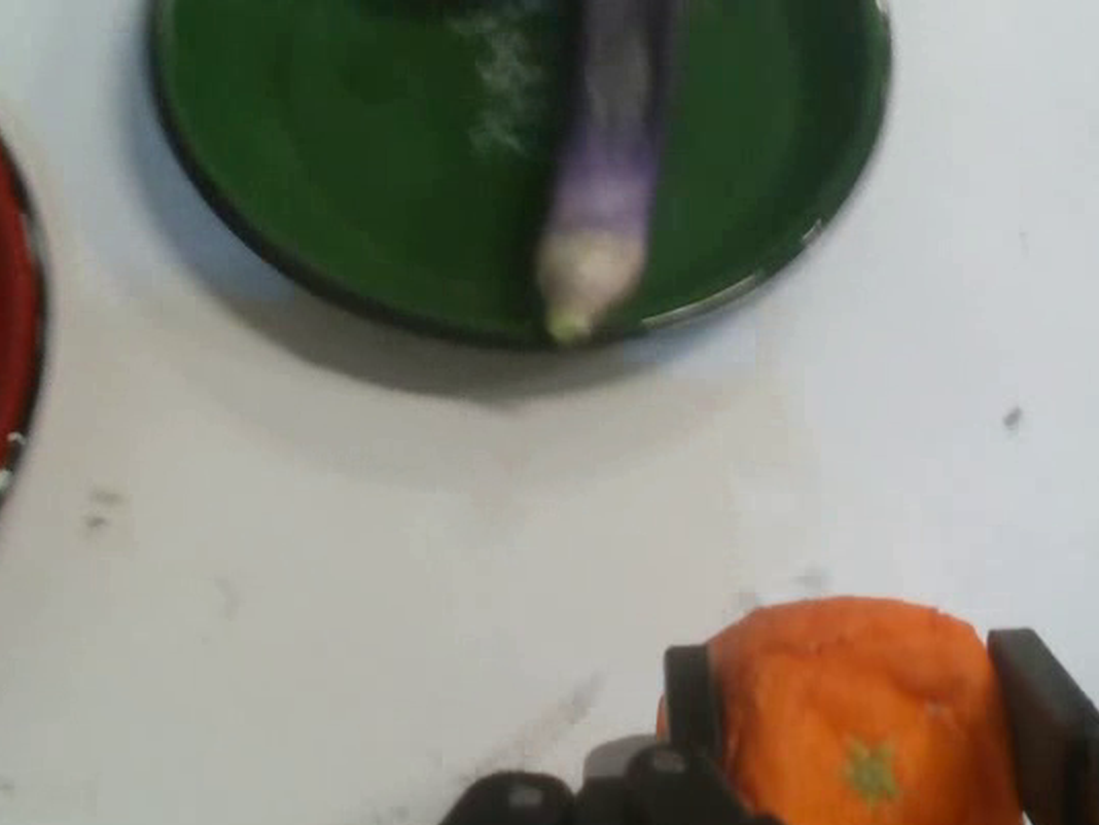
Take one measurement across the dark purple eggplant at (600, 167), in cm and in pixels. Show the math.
Real size ≈ 3.0 cm
Edge pixels: (558, 160), (658, 177)
Apparent size = √((658 - 558)² + (177 - 160)²) = 101 px
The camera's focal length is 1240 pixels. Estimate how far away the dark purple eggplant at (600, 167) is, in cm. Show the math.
Depth = focal length · real size / apparent size = 1240 · 3.0 / 101 = 36.8 cm
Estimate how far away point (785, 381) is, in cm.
38.4
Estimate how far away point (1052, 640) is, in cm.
36.8
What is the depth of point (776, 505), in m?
0.370
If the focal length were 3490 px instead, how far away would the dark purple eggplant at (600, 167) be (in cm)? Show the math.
Depth = focal length · real size / apparent size = 3490 · 3.0 / 101 = 103.7 cm
